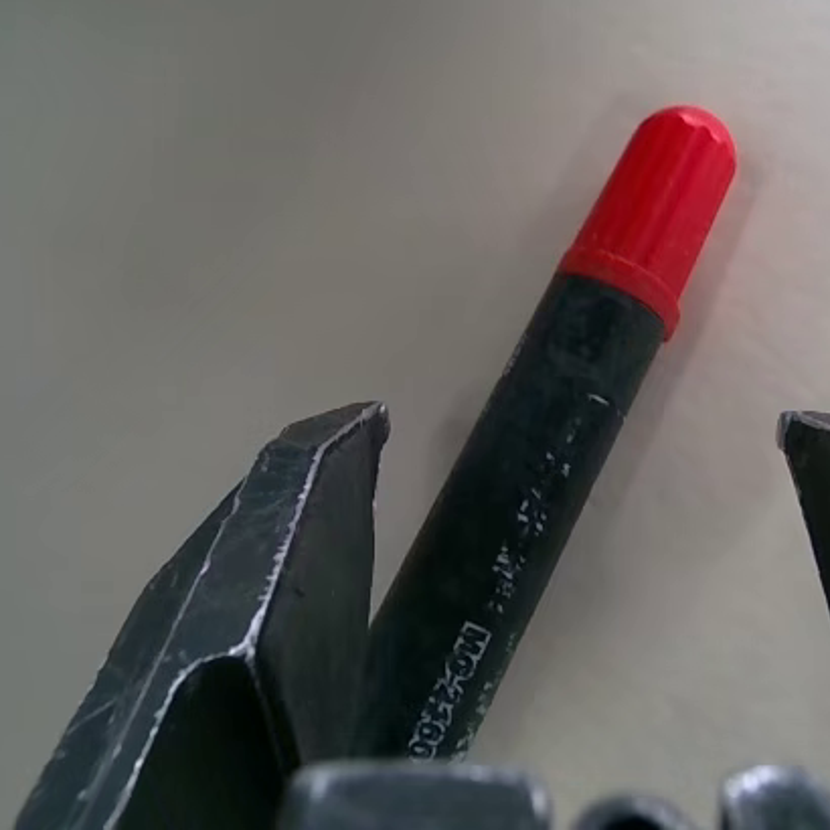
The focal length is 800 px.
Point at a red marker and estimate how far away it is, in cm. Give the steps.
Location: (456, 612)
Edges: (484, 411), (600, 469)
Apparent span = sqrt((600 - 484)^2 + (469 - 411)^2) = 130 px
True span: about 1.8 cm
Depth = focal length * true span / apparent span = 800 * 1.8 / 130 = 11.1 cm
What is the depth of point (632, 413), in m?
0.12
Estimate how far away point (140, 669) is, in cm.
5.8
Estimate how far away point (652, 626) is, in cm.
11.6
